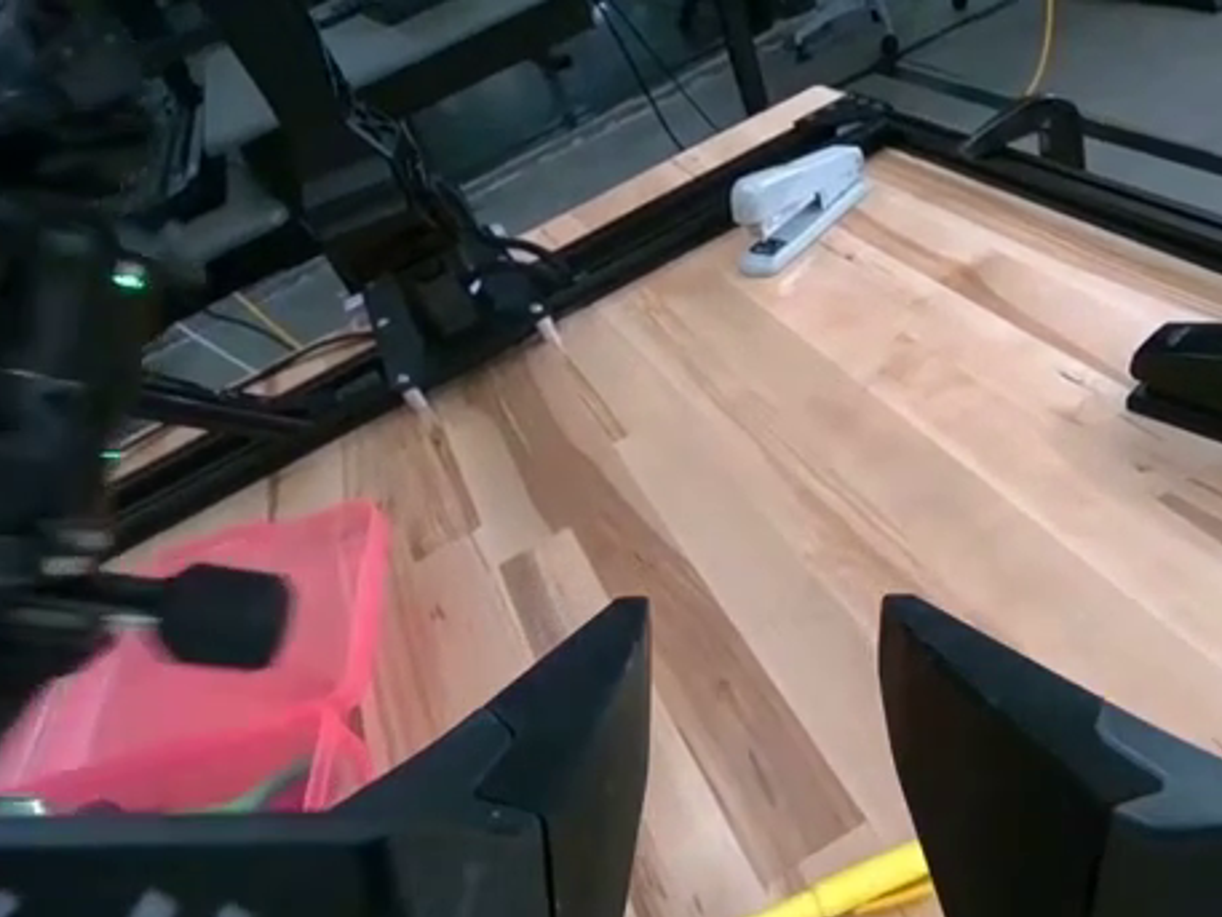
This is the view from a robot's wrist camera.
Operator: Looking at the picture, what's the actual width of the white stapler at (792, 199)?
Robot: 5.5 cm
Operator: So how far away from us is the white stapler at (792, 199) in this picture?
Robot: 60.9 cm
